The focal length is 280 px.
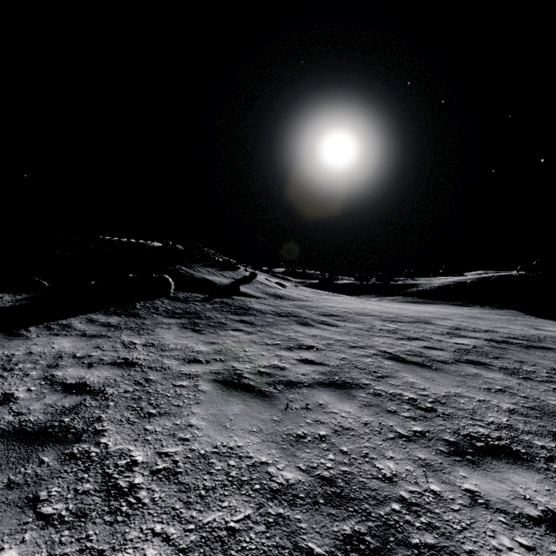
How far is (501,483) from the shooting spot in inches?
112

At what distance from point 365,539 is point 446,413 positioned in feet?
9.01

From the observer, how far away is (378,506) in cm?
247

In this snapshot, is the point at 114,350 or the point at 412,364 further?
the point at 412,364

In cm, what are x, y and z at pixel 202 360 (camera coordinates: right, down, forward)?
(-150, 166, 555)

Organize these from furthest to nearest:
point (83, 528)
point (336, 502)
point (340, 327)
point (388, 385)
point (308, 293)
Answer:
point (308, 293) → point (340, 327) → point (388, 385) → point (336, 502) → point (83, 528)

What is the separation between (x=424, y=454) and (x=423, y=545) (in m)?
1.21

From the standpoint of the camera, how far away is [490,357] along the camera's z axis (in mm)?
7324

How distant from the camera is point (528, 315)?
1553 centimetres

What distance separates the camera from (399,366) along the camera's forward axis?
20.2 ft

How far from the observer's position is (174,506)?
7.62 feet

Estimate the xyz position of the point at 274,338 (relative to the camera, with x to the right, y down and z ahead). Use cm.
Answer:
(-11, 170, 784)

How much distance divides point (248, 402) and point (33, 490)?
239cm

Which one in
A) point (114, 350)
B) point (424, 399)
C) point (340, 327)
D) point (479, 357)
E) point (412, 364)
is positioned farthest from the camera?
point (340, 327)

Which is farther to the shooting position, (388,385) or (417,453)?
(388,385)

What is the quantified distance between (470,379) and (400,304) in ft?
46.4

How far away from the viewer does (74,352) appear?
558 centimetres

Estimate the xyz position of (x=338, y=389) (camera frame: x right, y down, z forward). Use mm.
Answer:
(1032, 1907, 4750)

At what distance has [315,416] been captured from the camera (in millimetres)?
3852

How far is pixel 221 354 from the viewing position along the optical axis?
617 centimetres

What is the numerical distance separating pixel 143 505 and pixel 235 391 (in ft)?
7.07

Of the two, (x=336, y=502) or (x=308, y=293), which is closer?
(x=336, y=502)

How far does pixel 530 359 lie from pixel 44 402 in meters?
10.5
